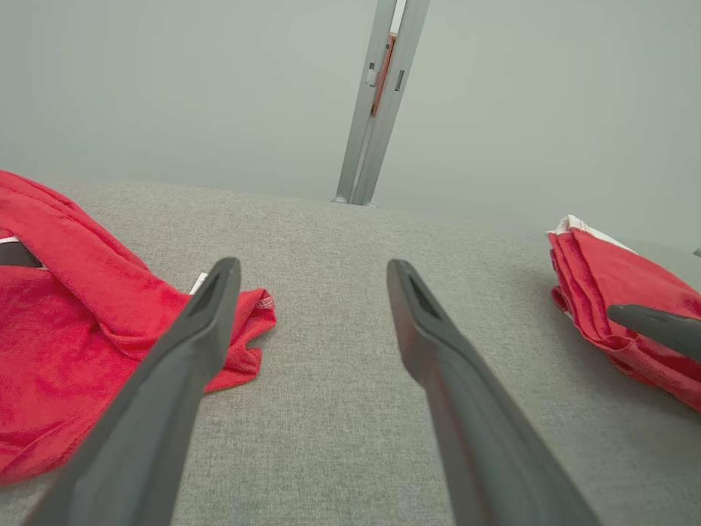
Q: Pick the nearer of the spot at pixel <368, 286> and the spot at pixel <429, 156>.
A: The spot at pixel <368, 286>.
Q: Estimate the real-world distance between the spot at pixel <2, 121> and the spot at pixel <368, 286>.
A: 73.9 centimetres.
Q: When you look at this picture and think about how far things are from the camera, which would you say is nearer, the spot at pixel <666, 22> or the spot at pixel <317, 433>?
A: The spot at pixel <317, 433>.
Q: Find the real distance, not the image one, between the spot at pixel <429, 156> and the spot at pixel <317, 433>.
A: 66.3 centimetres.
Q: Identify whichever of the spot at pixel <2, 121> and the spot at pixel <585, 420> lies farther from the camera.
A: The spot at pixel <2, 121>.
Q: Give me the range from the camera to the spot at pixel <345, 118>.
A: 69.0 centimetres.
Q: Between the spot at pixel <585, 420> and the spot at pixel <666, 22>, how far is it?
A: 81.6 centimetres.
